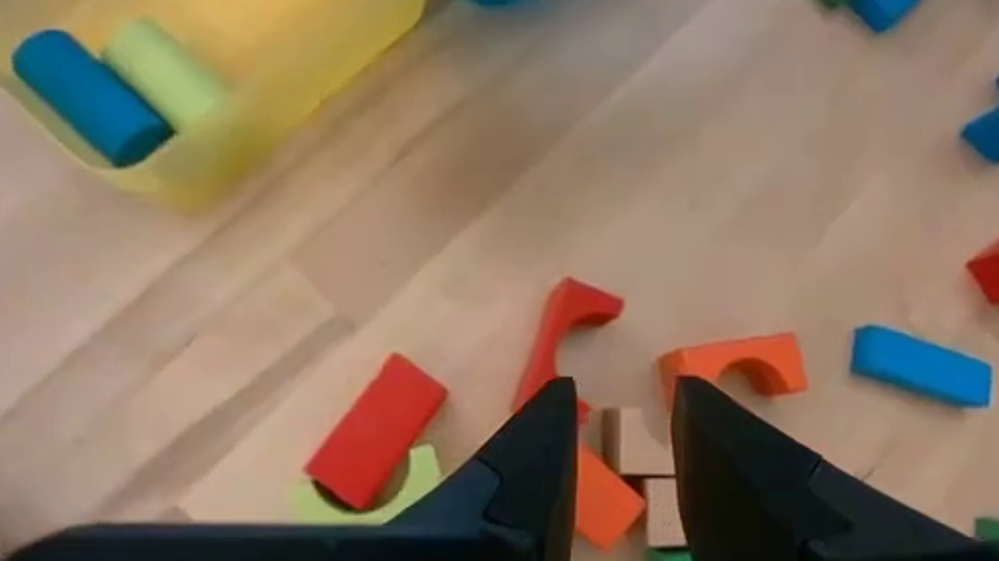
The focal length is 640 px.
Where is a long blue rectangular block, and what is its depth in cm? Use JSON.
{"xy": [894, 359], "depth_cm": 33.6}
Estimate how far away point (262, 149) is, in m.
0.31
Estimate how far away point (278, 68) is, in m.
0.27
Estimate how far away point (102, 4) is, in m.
0.30
